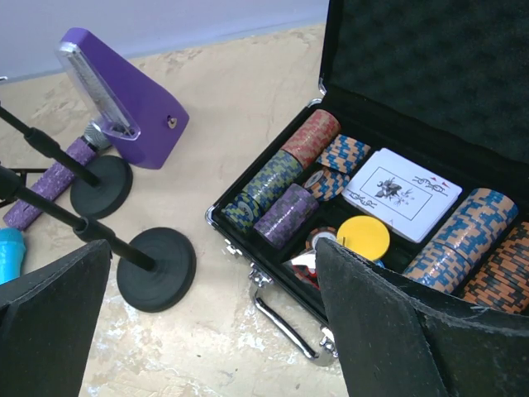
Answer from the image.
How much further along its pointing direction must the tool tip go to reach the level of the metronome located at (140, 115)?
Options: 61 centimetres | 34 centimetres | 108 centimetres
-> 34 centimetres
Could you work out how far sideways the hand must move to line up with the metronome located at (140, 115)?
Options: right by 10 centimetres | left by 10 centimetres
-> left by 10 centimetres
